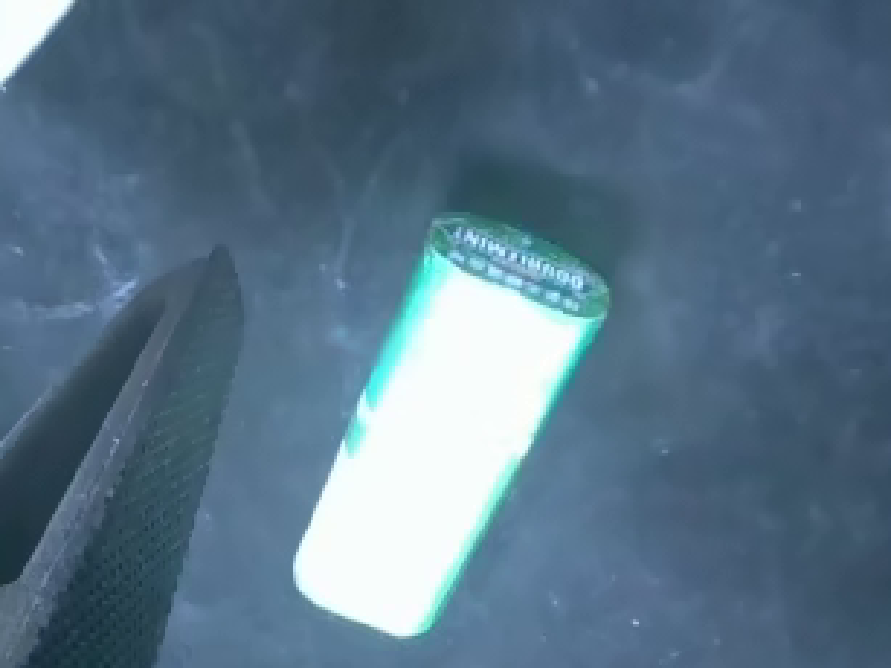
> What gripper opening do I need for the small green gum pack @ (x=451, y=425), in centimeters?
3.0
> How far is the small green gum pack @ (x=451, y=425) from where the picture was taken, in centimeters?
15.8
